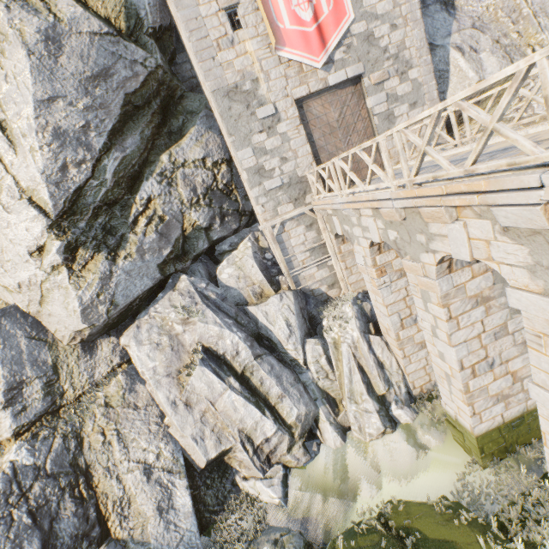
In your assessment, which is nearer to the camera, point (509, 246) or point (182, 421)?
point (509, 246)

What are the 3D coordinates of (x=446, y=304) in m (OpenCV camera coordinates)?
(4.01, 0.71, 6.39)

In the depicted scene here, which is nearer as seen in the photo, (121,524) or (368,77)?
(121,524)

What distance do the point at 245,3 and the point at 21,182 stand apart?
407 inches

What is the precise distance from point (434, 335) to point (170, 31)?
1583cm

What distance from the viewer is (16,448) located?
9656 millimetres

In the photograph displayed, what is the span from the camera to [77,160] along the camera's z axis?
9.95 m

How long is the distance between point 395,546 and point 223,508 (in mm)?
6061

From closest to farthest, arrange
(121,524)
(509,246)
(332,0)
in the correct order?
(509,246), (121,524), (332,0)

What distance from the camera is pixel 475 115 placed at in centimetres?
353

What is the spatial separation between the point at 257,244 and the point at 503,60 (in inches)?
509

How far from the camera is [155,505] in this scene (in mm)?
9477

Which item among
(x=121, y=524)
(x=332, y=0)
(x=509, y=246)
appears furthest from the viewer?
(x=332, y=0)

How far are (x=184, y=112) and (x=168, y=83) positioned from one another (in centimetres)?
126

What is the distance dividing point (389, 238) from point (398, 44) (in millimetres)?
9344

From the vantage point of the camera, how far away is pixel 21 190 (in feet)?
32.2

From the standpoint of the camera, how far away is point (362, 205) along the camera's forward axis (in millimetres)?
7410

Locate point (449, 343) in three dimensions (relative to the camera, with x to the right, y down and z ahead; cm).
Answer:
(431, 170, 677)

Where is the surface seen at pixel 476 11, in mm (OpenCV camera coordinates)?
(8969, -11673, 12188)

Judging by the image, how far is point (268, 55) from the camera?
34.3ft

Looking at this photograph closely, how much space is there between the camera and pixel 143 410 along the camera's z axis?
35.6ft

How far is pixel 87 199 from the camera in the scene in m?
10.3

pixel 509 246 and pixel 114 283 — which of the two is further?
pixel 114 283
